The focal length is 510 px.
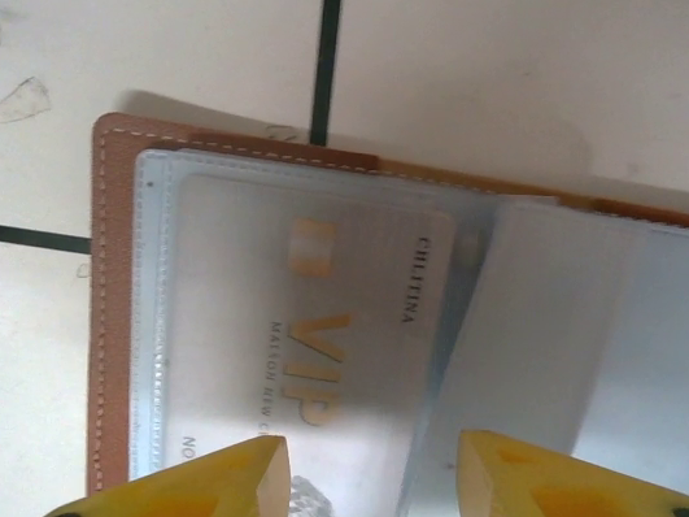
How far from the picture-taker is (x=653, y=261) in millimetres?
97

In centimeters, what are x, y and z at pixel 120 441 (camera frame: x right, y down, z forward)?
(-5.3, 4.3, 12.1)

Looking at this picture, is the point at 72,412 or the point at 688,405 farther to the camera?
the point at 72,412

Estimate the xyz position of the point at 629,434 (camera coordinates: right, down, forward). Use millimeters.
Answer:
(61, 37, 105)

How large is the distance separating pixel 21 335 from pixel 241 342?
6.1 centimetres

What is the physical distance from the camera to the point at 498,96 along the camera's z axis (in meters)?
0.101

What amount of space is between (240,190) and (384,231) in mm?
29

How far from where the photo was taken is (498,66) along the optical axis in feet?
0.327

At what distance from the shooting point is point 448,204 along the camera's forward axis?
0.319ft

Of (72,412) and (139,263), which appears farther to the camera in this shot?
(72,412)

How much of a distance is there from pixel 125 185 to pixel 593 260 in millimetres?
99

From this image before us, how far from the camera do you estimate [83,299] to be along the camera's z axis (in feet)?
0.402

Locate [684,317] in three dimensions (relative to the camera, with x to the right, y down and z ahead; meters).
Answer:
(0.068, 0.012, 0.099)

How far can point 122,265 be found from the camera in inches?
4.50

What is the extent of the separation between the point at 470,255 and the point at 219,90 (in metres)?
0.061

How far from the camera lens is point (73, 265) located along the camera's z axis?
120 mm

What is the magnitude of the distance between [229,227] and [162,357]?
0.033 m

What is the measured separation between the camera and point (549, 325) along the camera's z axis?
10.1 centimetres

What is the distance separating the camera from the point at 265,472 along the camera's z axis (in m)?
0.075

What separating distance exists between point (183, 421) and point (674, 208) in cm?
11.4
